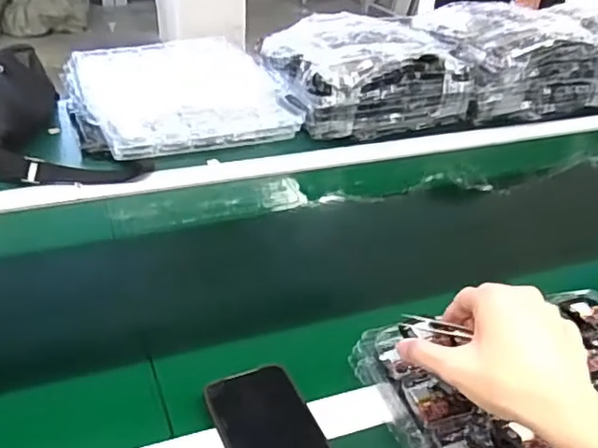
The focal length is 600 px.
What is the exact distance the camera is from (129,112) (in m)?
0.878

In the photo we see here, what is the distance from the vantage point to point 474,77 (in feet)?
3.305

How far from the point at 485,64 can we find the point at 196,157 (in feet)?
1.612

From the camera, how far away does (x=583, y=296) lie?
2.015ft

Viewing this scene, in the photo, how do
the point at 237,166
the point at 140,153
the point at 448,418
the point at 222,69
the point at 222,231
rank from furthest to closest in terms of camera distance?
the point at 222,231 > the point at 222,69 > the point at 237,166 > the point at 140,153 > the point at 448,418

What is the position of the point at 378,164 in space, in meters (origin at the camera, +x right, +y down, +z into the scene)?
(0.130, -0.094, 1.014)

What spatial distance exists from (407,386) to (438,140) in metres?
0.634

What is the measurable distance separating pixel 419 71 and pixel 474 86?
119mm

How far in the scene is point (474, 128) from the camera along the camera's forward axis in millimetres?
1056

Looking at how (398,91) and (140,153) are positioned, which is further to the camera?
(398,91)

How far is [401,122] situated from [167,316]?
1831mm

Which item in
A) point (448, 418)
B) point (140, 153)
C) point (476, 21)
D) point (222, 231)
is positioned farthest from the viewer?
point (222, 231)

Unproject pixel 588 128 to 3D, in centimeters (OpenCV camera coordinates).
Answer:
(53.4, -17.0, 115.0)

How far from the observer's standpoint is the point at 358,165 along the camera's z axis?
997 millimetres

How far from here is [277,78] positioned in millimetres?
988

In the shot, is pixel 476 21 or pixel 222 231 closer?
pixel 476 21

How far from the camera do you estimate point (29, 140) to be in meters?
0.818

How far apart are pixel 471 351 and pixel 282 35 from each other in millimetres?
775

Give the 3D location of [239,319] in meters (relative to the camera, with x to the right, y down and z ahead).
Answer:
(-0.275, 0.442, 2.683)

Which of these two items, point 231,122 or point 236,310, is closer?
point 231,122

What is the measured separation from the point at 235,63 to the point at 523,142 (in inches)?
20.76

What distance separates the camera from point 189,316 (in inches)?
102.61

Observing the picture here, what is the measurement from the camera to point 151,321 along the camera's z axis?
2.505 meters
